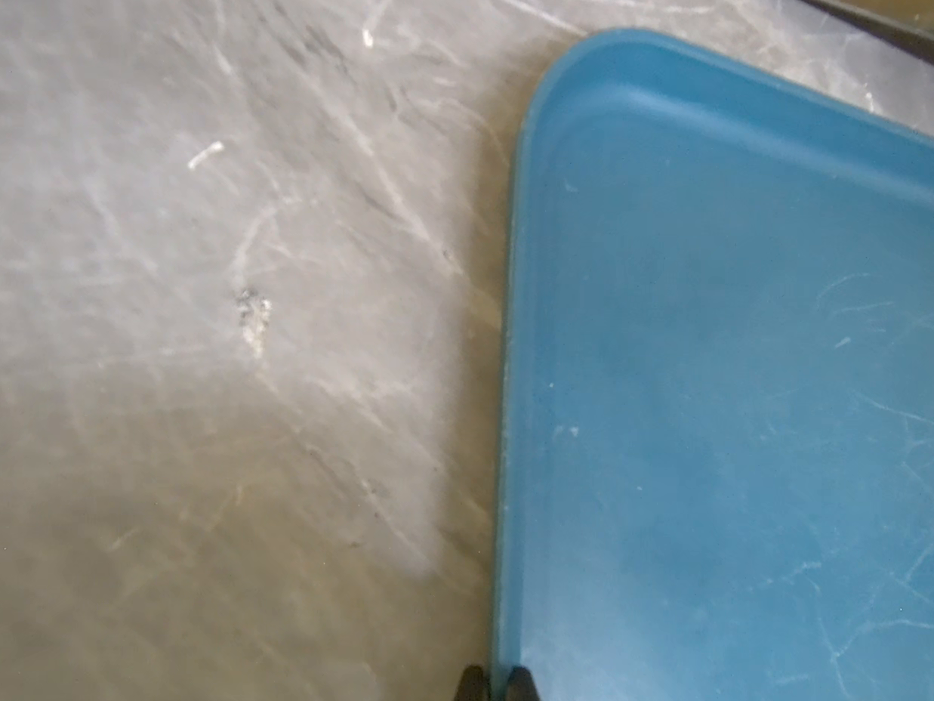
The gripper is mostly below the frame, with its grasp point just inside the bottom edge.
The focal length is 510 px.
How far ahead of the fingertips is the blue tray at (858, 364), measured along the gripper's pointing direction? It's 2.5 in.
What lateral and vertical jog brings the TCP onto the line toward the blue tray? Move the gripper 3.9 in to the right and 1.4 in up.
